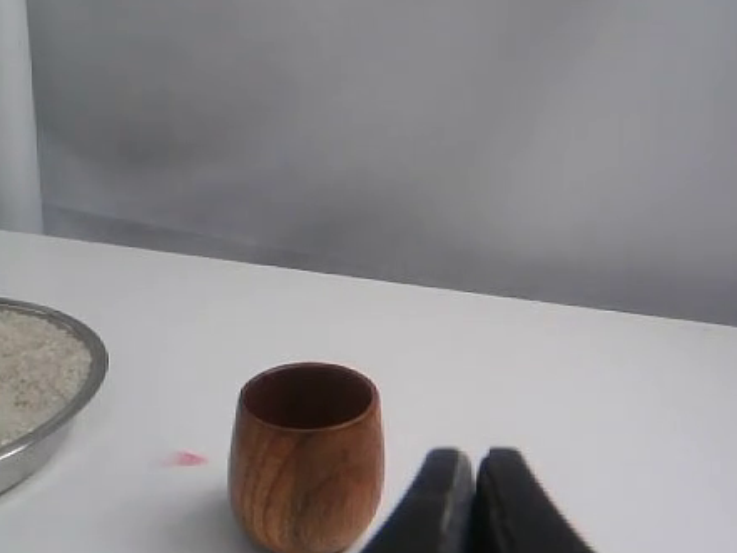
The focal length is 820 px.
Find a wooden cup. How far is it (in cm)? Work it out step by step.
Position in the image: (308, 446)
Endpoints: (229, 461), (383, 461)
Size in the image = 383 - 229 = 154 px
Actual size ≈ 7.1 cm
Distance = focal length · actual size / size in the image = 820 · 7.1 / 154 = 37.8 cm
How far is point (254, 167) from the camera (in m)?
0.841
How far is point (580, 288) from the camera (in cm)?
81.1
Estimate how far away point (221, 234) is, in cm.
88.5
